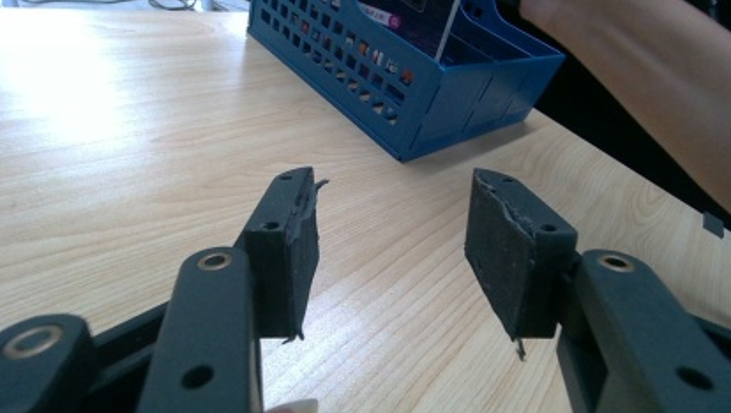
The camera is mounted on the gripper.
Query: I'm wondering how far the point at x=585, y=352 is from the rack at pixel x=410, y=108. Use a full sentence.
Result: Taking depth into account, the rack at pixel x=410, y=108 and the point at x=585, y=352 are 261 millimetres apart.
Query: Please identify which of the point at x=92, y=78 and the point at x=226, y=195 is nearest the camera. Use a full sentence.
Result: In the depth comparison of the point at x=92, y=78 and the point at x=226, y=195, the closer one is the point at x=226, y=195.
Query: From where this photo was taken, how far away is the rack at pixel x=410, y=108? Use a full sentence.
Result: Judging by eye, the rack at pixel x=410, y=108 is 310 millimetres from the camera.
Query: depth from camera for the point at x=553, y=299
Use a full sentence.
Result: Measured from the camera, the point at x=553, y=299 is 81 millimetres away.
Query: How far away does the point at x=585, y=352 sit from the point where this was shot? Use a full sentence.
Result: Measured from the camera, the point at x=585, y=352 is 71 millimetres away.
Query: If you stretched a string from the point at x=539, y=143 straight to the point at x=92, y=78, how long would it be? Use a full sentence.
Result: A straight line from the point at x=539, y=143 to the point at x=92, y=78 would be 446 millimetres long.
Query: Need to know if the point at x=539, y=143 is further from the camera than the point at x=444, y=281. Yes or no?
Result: Yes
